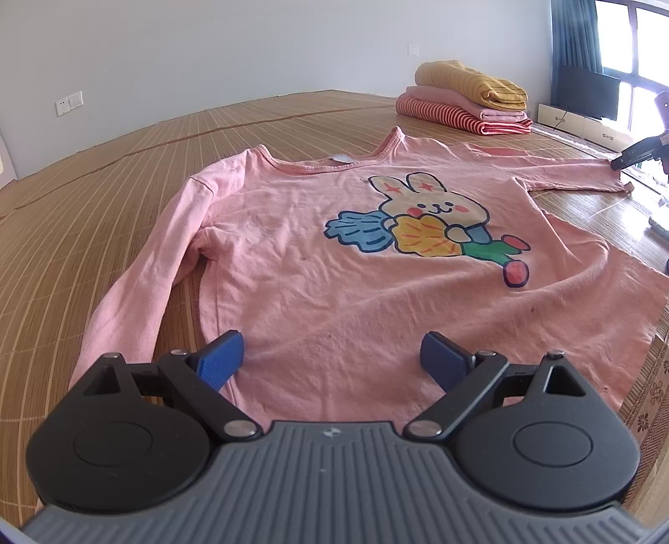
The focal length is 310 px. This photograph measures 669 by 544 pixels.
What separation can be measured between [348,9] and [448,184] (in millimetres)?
1808

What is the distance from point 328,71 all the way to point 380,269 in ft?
5.832

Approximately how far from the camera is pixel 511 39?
1933mm

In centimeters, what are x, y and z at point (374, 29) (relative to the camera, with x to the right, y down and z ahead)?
(25.1, -143.8, 151.3)

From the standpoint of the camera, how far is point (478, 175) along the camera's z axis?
0.288m

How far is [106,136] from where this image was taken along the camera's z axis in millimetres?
1204

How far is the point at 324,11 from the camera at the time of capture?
4.403 ft

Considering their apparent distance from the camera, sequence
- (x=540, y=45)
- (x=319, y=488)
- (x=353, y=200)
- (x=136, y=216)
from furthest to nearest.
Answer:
(x=540, y=45) > (x=136, y=216) > (x=353, y=200) > (x=319, y=488)

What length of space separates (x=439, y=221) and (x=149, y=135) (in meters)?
1.019

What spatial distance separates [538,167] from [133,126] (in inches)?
66.79

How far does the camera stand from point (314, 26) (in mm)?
1377

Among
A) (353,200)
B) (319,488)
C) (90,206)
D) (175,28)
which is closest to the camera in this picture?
(319,488)

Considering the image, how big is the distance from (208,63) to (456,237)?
5.375 feet

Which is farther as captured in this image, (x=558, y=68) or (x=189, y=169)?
(x=558, y=68)

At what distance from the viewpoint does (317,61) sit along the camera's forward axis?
1.502 m

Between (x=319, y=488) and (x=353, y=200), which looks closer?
(x=319, y=488)

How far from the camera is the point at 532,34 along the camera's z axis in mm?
1987

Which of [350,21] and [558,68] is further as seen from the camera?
[558,68]

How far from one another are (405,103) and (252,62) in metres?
1.161

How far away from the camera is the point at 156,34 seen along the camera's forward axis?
105.6 cm

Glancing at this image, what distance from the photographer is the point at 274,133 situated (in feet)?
1.857

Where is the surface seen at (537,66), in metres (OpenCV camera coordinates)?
(2.097, -2.028, 2.208)

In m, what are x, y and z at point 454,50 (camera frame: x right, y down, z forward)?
(0.902, -1.596, 1.805)
